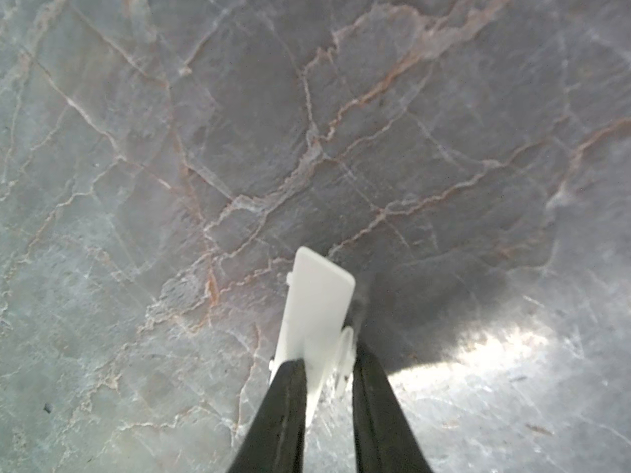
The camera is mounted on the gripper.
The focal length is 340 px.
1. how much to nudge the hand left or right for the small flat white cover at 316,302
Left 0.4 cm.
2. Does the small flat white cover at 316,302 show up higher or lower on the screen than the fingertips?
Higher.
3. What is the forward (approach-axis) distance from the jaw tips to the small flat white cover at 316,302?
Roughly 0.9 cm.
